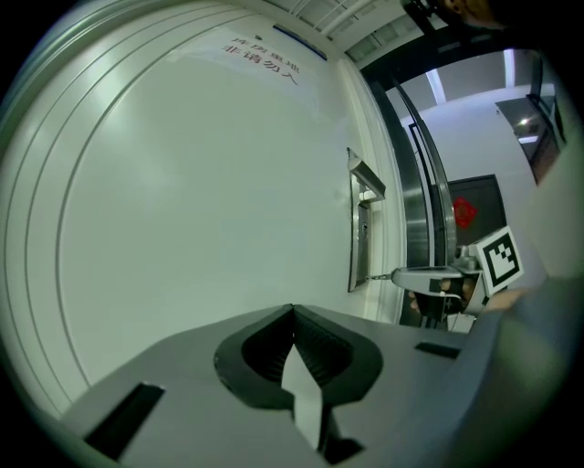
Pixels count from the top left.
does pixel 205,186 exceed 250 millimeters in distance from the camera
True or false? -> false
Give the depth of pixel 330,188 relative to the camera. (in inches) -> About 9.6 inches from the camera.
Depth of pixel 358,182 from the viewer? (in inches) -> Estimated at 11.2 inches.
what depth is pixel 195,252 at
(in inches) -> About 4.7 inches from the camera.
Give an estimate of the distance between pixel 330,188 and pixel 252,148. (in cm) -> It's about 15.2 centimeters.
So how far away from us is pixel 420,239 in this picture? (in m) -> 0.439 meters, roughly.
